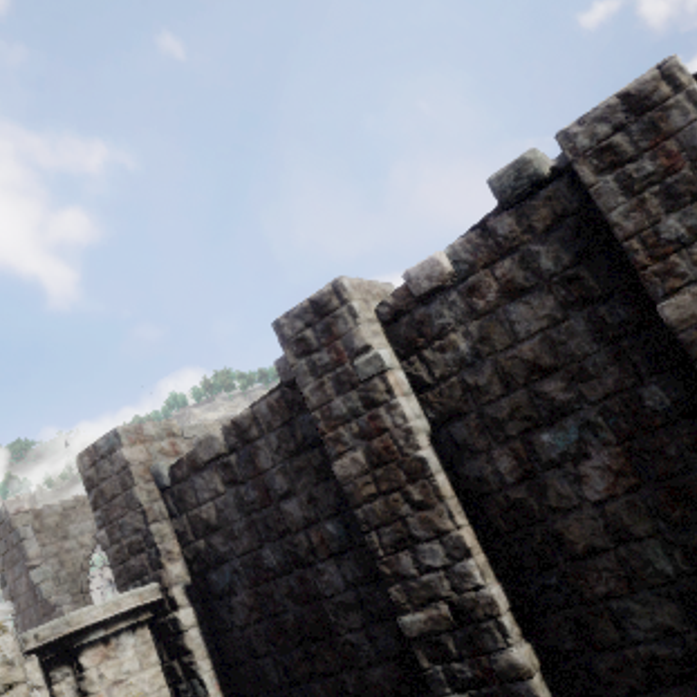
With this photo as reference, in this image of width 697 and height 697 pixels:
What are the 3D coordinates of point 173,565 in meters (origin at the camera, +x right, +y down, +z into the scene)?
(-2.71, 3.36, 11.04)

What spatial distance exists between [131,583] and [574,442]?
24.4 ft

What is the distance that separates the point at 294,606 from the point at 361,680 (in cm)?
133

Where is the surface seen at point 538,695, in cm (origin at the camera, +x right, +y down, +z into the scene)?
(199, 367, 761)

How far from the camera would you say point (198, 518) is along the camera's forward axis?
11.1 metres

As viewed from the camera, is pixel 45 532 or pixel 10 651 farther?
pixel 45 532

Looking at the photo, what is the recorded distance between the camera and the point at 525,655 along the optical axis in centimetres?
768

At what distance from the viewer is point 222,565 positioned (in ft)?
35.3

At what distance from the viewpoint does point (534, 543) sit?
26.3 ft

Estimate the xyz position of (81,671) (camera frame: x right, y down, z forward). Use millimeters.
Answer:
(-3614, 4362, 9646)

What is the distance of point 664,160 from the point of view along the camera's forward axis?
685cm

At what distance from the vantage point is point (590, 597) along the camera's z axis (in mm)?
7685

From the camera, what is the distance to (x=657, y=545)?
7.31m

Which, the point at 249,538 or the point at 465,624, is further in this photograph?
the point at 249,538

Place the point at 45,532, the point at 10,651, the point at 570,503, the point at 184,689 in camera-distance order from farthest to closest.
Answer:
the point at 45,532 > the point at 184,689 > the point at 570,503 > the point at 10,651

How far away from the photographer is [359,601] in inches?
368

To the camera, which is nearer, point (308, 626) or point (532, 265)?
point (532, 265)

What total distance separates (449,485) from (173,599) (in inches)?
198

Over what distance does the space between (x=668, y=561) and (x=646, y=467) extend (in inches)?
37.3

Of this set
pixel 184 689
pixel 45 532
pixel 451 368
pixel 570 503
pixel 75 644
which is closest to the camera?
pixel 570 503

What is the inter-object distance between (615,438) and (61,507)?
754 inches

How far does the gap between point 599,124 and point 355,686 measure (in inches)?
293

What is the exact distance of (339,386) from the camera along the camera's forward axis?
354 inches
